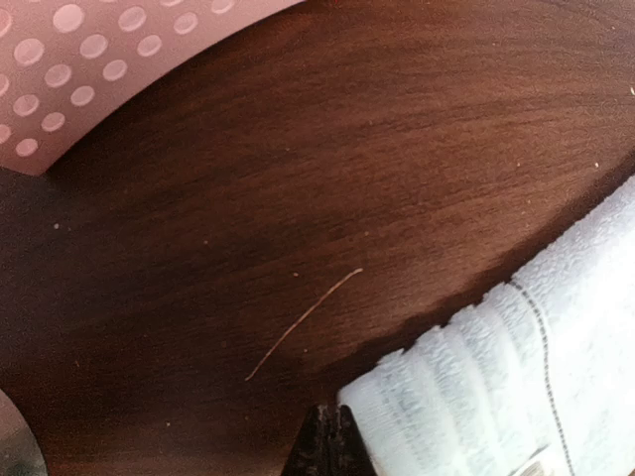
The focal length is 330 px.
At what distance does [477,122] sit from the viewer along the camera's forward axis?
0.387 ft

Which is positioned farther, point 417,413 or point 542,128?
point 542,128

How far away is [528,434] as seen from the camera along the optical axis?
0.098 meters

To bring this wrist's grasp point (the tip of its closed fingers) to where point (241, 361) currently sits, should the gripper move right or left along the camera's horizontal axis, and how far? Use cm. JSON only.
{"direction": "left", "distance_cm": 3.0}

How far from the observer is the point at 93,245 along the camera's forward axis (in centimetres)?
10.7

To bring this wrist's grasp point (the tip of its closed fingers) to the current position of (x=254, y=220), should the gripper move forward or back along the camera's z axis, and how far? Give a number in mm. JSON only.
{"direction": "forward", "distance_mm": 18}

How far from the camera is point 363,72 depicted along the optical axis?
117 millimetres

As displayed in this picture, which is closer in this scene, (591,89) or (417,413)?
(417,413)

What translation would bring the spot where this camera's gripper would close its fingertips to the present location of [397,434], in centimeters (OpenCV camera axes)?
(2.2, 0.7, 0.1)

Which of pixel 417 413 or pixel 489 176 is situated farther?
pixel 489 176

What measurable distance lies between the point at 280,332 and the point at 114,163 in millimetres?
91

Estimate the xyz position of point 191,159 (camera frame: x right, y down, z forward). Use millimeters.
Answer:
(-48, -32, 111)

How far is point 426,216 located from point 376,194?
0.76 inches

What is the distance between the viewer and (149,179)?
0.110 metres

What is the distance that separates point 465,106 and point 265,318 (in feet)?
0.366

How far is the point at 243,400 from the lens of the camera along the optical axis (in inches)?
4.14

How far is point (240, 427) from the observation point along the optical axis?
0.104 m

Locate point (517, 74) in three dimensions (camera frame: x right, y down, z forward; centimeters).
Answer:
(8.8, -7.9, 12.2)

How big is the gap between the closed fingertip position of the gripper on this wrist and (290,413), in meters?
0.019

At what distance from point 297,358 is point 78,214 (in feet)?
0.334

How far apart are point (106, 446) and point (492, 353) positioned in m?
0.154

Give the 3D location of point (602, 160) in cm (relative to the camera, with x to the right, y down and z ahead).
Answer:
(13.6, -4.3, 12.1)

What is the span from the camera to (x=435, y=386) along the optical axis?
9.8 centimetres

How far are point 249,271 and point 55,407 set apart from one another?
11.0cm

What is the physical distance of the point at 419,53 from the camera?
0.393 feet
